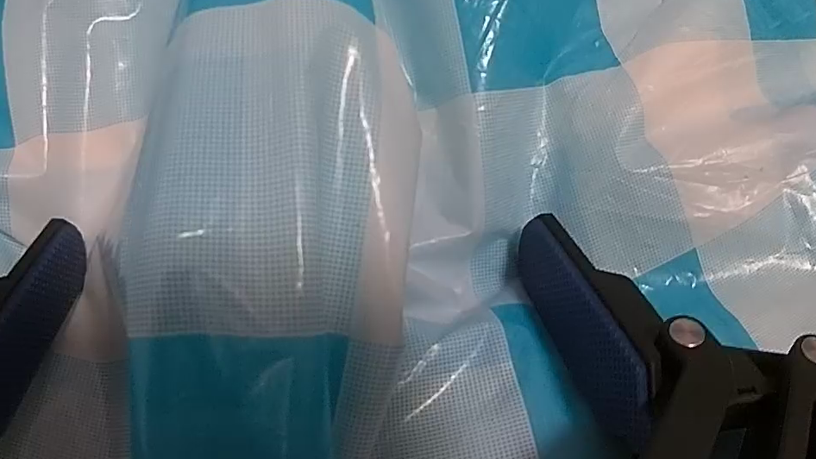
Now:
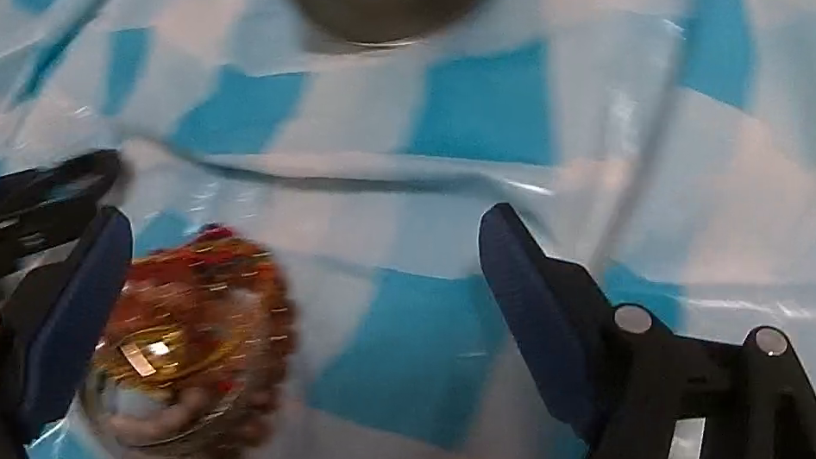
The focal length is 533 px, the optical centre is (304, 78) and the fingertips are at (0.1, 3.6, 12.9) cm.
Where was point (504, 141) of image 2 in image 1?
out of view
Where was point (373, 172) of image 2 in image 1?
out of view
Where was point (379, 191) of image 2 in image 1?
out of view
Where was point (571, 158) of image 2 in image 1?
[14, 135]
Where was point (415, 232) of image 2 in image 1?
out of view
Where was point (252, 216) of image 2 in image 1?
out of view
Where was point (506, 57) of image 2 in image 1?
out of view
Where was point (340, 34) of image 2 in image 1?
out of view
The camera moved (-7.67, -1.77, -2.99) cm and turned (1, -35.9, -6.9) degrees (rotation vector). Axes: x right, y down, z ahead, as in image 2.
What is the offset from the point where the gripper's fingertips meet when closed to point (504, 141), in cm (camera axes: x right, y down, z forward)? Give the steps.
Match in image 1: out of view, so can't triangulate
Depth: about 17.0 cm
Right of the camera: about 6.8 cm
Down from the camera: about 2.1 cm
Offset = (right, down, depth) - fingertips = (6.8, 2.1, 17.0) - (0.1, 3.6, 12.9) = (6.7, -1.5, 4.1) cm
Between the fingers? no
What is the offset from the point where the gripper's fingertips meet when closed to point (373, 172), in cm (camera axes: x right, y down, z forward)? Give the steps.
Match in image 1: out of view, so can't triangulate
Depth: about 19.1 cm
Right of the camera = (x - centre x) * depth / focal length = (373 - 304) * 19.1 / 533 = 2.5 cm
Down from the camera = (y - centre y) * depth / focal length = (172 - 78) * 19.1 / 533 = 3.4 cm
Offset = (right, down, depth) - fingertips = (2.5, 3.4, 19.1) - (0.1, 3.6, 12.9) = (2.4, -0.2, 6.2) cm
Between the fingers? no
